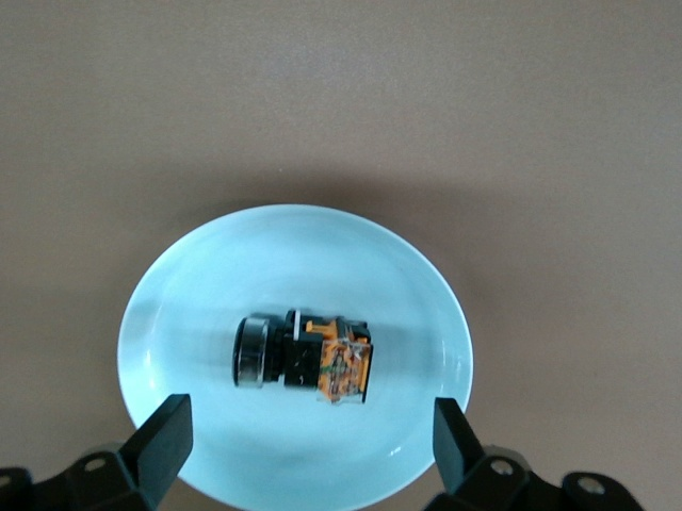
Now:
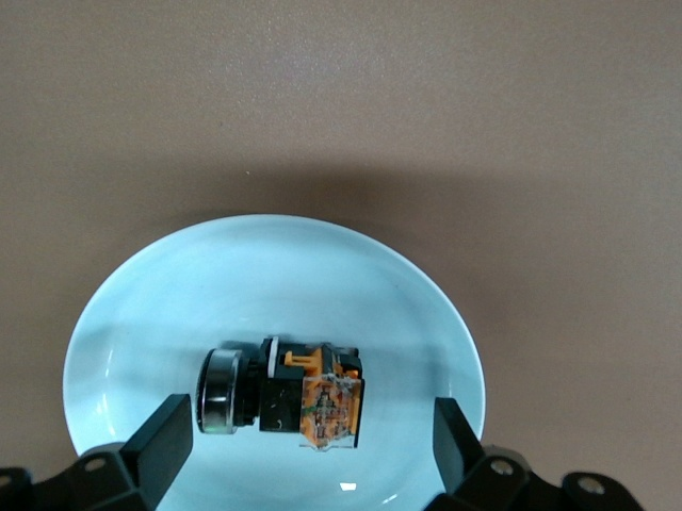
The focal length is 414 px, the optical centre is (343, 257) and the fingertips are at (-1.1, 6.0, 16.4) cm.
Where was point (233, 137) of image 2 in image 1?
[269, 140]
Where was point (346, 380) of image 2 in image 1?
[358, 345]
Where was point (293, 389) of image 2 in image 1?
[314, 350]
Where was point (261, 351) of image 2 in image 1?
[286, 321]
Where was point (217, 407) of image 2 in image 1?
[251, 363]
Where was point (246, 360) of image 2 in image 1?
[274, 327]
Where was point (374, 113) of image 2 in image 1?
[387, 124]
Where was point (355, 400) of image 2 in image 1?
[364, 362]
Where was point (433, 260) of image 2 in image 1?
[434, 249]
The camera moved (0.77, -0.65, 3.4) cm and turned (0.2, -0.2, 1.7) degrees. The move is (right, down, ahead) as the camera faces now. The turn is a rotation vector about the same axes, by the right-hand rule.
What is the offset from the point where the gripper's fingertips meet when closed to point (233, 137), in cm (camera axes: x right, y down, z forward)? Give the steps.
Match in image 1: (269, 140)
Lens distortion: small
Without the rotation = (269, 140) rotated by (-0.2, 0.2, -1.7) degrees = (267, 144)
Shift in x = 267 − 233 = 34 px
Pixels from centre = 267 − 343 = -76 px
Depth = (focal length × move right − pixels from centre × move ahead) ÷ shift = (414 × 0.77 − (-76) × 3.4) ÷ 34 = (318.78 − (-258.4)) ÷ 34 = 577.18 ÷ 34 = 17.0 cm
Right of the camera = (x − centre x) × depth ÷ focal length = (233 − 343) × 17.0 ÷ 414 = -4.5 cm
Down from the camera = (y − centre y) × depth ÷ focal length = (137 − 257) × 17.0 ÷ 414 = -4.9 cm
From the fingertips = (right, down, depth) − fingertips = (-4.5, -4.9, 17.0) − (-1.1, 6.0, 16.4) = (-3.4, -10.9, 0.6) cm
Between the fingers? no
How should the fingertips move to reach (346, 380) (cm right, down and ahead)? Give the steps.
Match in image 1: (358, 345)
Lens distortion: small
Without the rotation = (358, 345) rotated by (-0.2, 0.2, -1.7) degrees = (362, 346)
Shift in y = 346 − 380 = -34 px
Pixels from centre = 346 − 257 = 89 px
Depth = (focal length × move down − pixels from centre × move ahead) ÷ shift = (414 × (-0.65) − 89 × 3.4) ÷ (-34) = (-269.1 − 302.6) ÷ (-34) = -571.7 ÷ (-34) = 16.8 cm
Right of the camera = (x − centre x) × depth ÷ focal length = (346 − 343) × 16.8 ÷ 414 = 0.1 cm
Down from the camera = (y − centre y) × depth ÷ focal length = (380 − 257) × 16.8 ÷ 414 = 5.0 cm
From the fingertips = (right, down, depth) − fingertips = (0.1, 5.0, 16.8) − (-1.1, 6.0, 16.4) = (1.2, -1.0, 0.4) cm
Between the fingers? maybe
